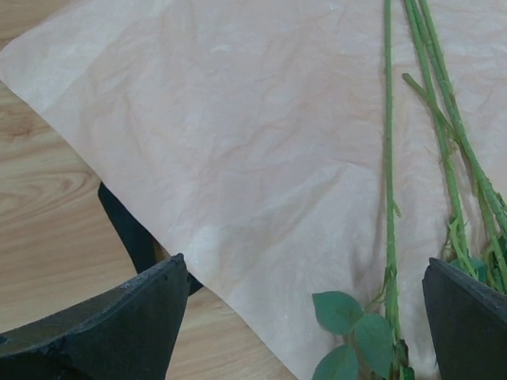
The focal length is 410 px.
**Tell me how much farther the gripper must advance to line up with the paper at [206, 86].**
Still 213 mm.

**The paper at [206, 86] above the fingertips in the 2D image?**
Yes.

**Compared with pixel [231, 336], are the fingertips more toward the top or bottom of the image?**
The fingertips are closer to the top edge than pixel [231, 336].

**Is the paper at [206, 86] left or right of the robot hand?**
Left!

